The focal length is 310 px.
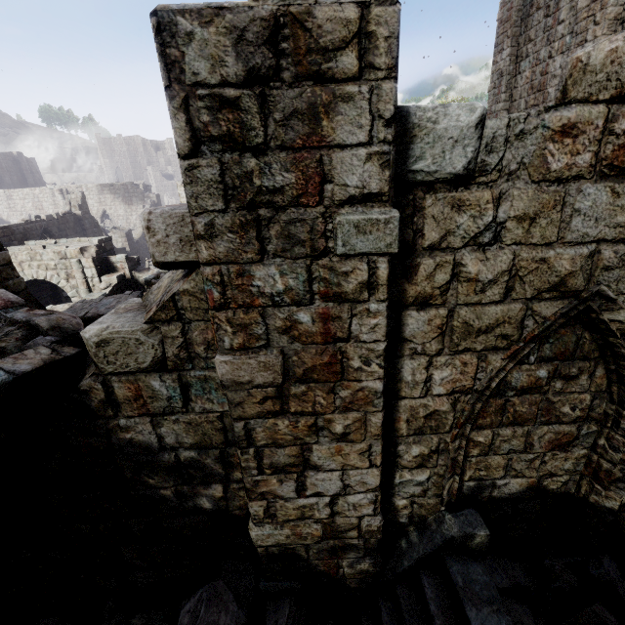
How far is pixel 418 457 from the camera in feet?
10.9

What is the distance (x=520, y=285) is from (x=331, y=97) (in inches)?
82.3

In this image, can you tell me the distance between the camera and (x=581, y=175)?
90.1 inches

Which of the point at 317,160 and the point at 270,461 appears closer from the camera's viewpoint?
the point at 317,160

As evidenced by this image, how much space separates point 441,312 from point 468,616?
9.35 ft

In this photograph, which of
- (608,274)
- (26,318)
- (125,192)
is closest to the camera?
(608,274)

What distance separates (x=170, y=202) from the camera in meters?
78.2

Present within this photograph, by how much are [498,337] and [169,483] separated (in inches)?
142

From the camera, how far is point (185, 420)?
3.03 metres

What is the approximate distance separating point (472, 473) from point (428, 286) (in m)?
2.71

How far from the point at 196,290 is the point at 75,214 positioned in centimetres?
2706

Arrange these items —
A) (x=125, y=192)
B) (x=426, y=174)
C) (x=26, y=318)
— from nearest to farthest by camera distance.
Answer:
(x=426, y=174) < (x=26, y=318) < (x=125, y=192)

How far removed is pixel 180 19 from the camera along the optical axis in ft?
5.25

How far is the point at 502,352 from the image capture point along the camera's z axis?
286cm

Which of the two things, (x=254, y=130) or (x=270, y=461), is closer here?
(x=254, y=130)

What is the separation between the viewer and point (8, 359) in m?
2.68

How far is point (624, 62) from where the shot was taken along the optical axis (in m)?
2.15

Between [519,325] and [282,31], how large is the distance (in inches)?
109

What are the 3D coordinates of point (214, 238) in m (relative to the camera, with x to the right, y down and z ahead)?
(-0.64, -0.48, 2.03)

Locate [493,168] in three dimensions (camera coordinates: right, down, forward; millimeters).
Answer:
(1305, -1038, 2252)

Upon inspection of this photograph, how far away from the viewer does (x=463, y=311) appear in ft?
8.80

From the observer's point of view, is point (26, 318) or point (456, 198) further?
point (26, 318)

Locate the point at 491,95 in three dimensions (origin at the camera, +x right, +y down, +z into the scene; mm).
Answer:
(8521, -10332, 14859)
